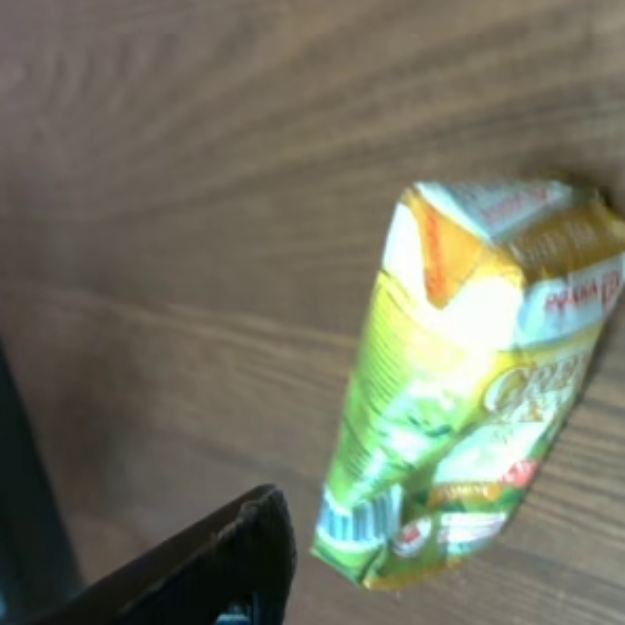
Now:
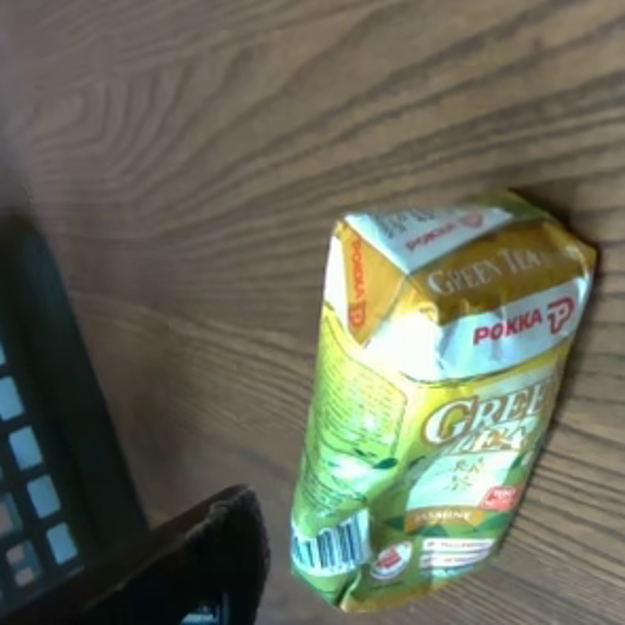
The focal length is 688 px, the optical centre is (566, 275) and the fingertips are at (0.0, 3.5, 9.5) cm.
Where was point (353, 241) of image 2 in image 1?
[424, 208]
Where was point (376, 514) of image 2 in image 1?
[407, 487]
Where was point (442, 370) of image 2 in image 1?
[514, 335]
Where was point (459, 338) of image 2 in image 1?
[533, 303]
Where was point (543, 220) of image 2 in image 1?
[592, 197]
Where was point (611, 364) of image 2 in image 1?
out of view
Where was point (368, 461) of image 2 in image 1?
[421, 429]
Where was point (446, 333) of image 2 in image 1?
[524, 297]
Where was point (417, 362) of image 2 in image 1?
[491, 327]
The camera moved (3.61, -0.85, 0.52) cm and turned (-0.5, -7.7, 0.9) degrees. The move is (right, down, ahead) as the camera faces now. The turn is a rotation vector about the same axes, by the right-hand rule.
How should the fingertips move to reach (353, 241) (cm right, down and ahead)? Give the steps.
In image 1: (424, 208)
Lens distortion: small
Without the rotation = (424, 208) rotated by (0.5, 7.7, -0.9) degrees = (517, 205)
Parallax in x = 517 − 353 = 164 px
Pixels from centre = 517 − 566 = -49 px
Depth = (focal length × move right − pixels from centre × move ahead) / parallax = (688 × 3.61 − (-49) × 0.52) / 164 = (2483.68 − (-25.48)) / 164 = 2509.16 / 164 = 15.3 cm
Right of the camera = (x − centre x) × depth / focal length = (353 − 566) × 15.3 / 688 = -4.7 cm
Down from the camera = (y − centre y) × depth / focal length = (241 − 275) × 15.3 / 688 = -0.8 cm
From the fingertips = (right, down, depth) − fingertips = (-4.7, -0.8, 15.3) − (0.0, 3.5, 9.5) = (-4.7, -4.3, 5.8) cm
Would closing now pinch that exact spot? no
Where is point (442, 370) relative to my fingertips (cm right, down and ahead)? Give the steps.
In image 1: (514, 335)
Lens distortion: small
Without the rotation = (514, 335) rotated by (0.5, 7.7, -0.9) degrees = (608, 329)
Parallax in x = 608 − 442 = 166 px
Pixels from centre = 608 − 566 = 42 px
Depth = (focal length × move right − pixels from centre × move ahead) / parallax = (688 × 3.61 − 42 × 0.52) / 166 = (2483.68 − 21.84) / 166 = 2461.84 / 166 = 14.8 cm
Right of the camera = (x − centre x) × depth / focal length = (442 − 566) × 14.8 / 688 = -2.7 cm
Down from the camera = (y − centre y) × depth / focal length = (370 − 275) × 14.8 / 688 = 2.0 cm
From the fingertips = (right, down, depth) − fingertips = (-2.7, 2.0, 14.8) − (0.0, 3.5, 9.5) = (-2.7, -1.5, 5.3) cm
Would closing now pinch that exact spot? no
